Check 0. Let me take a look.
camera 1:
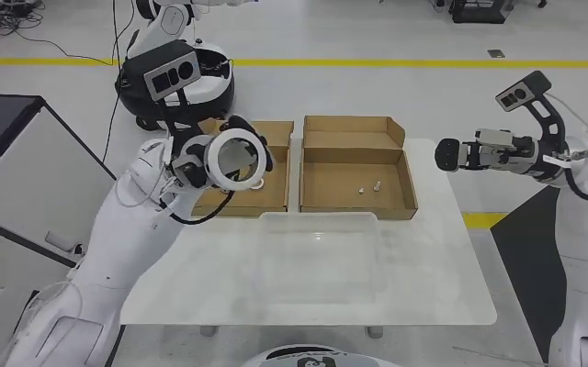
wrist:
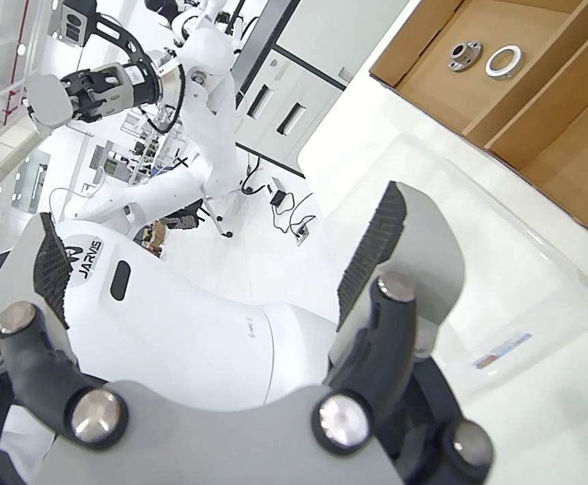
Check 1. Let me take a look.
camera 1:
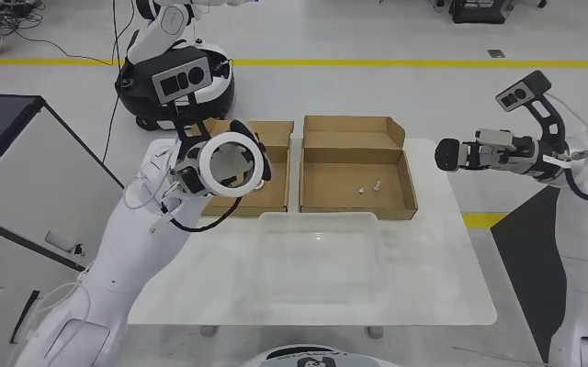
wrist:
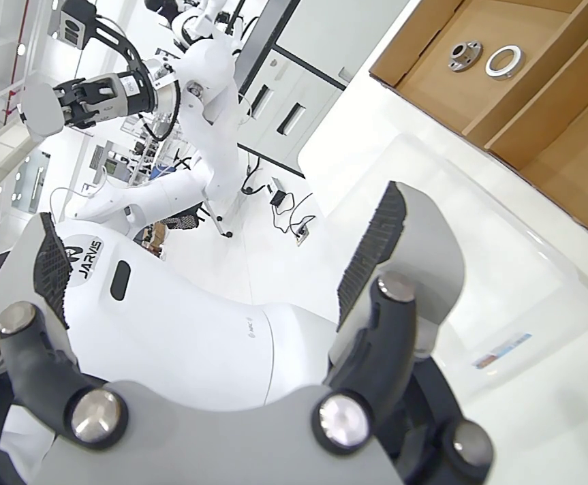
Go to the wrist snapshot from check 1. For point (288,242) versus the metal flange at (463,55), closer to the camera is the metal flange at (463,55).
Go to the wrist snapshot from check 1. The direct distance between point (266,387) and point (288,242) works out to 189.0 cm.
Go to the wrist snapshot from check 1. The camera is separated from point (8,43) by 340.3 cm.
